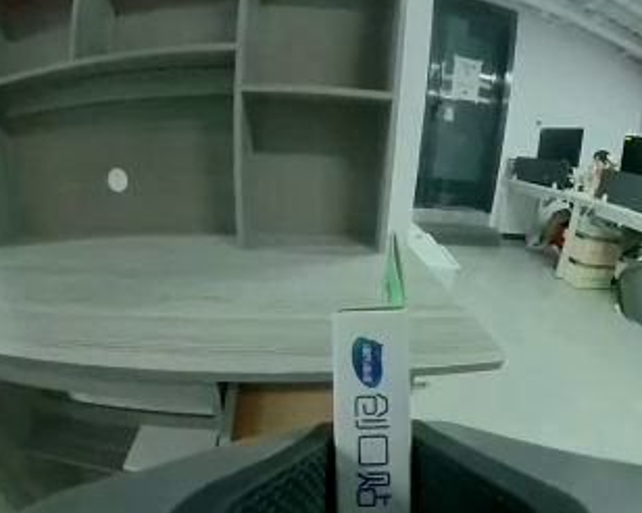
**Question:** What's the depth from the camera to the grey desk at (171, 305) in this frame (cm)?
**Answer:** 34.9 centimetres

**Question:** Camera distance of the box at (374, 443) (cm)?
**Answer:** 8.2 centimetres

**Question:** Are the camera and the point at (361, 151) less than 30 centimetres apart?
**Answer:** no

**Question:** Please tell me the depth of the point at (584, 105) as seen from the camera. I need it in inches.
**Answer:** 105.0 inches

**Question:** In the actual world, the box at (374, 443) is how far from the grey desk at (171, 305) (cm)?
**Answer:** 32.6 centimetres

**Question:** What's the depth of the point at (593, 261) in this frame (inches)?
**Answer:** 78.1 inches

